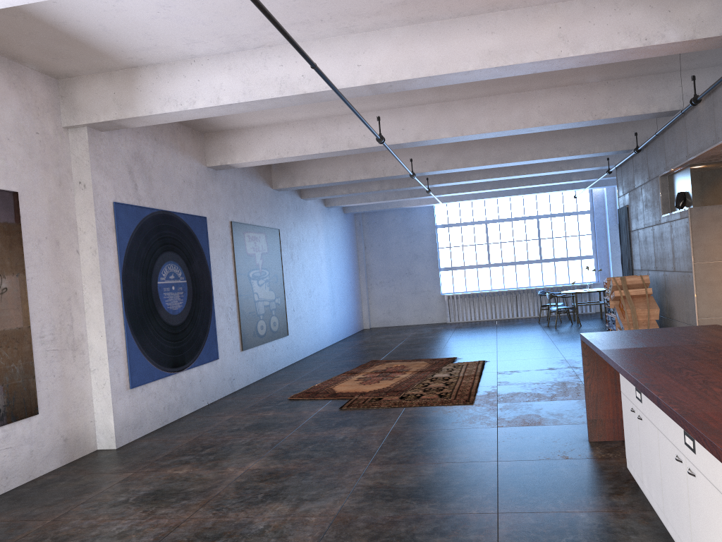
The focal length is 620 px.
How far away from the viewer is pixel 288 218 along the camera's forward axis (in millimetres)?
12967

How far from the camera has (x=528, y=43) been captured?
576cm

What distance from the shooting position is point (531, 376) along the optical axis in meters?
8.92

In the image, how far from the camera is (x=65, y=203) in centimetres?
657

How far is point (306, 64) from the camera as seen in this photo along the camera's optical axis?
20.1 feet

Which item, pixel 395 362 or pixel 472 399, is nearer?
pixel 472 399

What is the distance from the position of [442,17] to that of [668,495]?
4.50 metres

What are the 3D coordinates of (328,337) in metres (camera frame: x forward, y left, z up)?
(15.31, 1.44, -1.30)

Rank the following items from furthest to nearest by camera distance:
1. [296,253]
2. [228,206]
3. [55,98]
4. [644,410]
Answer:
[296,253]
[228,206]
[55,98]
[644,410]

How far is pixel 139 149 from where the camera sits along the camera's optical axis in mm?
7646

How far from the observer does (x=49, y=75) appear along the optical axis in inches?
254

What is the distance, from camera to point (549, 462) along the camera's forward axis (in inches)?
199

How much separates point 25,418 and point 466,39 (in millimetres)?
5395

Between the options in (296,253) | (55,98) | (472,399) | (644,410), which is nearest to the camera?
(644,410)

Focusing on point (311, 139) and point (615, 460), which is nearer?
point (615, 460)

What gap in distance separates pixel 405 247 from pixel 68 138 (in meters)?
13.2

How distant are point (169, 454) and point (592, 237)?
1494 cm

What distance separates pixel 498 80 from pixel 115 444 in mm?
6236

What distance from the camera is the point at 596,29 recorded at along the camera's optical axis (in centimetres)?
565

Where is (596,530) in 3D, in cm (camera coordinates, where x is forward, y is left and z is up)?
(373, -125, -147)

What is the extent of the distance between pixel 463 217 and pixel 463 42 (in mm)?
13257

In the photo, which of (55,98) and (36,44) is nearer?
(36,44)

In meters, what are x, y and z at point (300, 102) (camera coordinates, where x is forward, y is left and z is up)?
(6.45, 0.90, 1.88)
